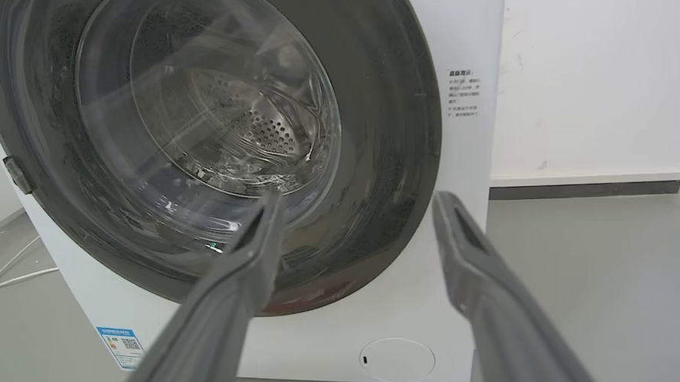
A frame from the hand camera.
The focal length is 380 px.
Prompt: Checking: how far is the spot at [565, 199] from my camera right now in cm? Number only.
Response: 104.6

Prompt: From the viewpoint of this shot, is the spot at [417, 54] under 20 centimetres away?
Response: No.

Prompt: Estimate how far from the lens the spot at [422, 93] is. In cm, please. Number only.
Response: 32.2

